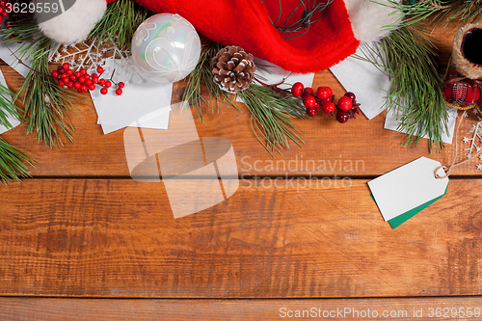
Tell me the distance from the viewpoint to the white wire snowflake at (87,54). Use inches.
17.2
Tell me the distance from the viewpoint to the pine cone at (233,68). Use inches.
15.6
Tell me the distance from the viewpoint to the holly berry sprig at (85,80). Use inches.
16.6
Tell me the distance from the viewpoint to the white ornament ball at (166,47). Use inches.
14.9
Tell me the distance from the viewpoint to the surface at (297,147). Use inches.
17.3
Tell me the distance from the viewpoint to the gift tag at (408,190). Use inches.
17.1
